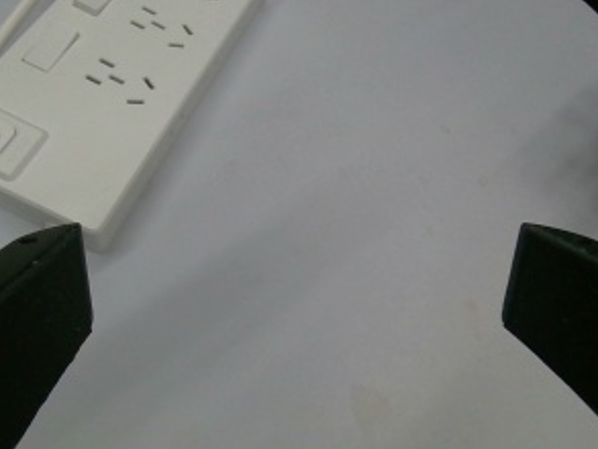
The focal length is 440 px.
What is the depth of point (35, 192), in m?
0.190
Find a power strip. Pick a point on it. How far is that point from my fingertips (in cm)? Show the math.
Where the fingertips would meet: at (307, 244), depth ≈ 11.2 cm
Power strip: at (56, 135), depth ≈ 20.1 cm
Forward = object depth - fingertip depth = 20.1 - 11.2 = 8.9 cm
Right of the fingertips ≈ -10.6 cm
Down from the fingertips ≈ -4.8 cm
Straight-line distance = √(forward² + right² + down²) = √(8.9² + (-10.6)² + (-4.8)²) = 14.6 cm
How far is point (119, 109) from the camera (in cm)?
21.3
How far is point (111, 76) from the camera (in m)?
0.220
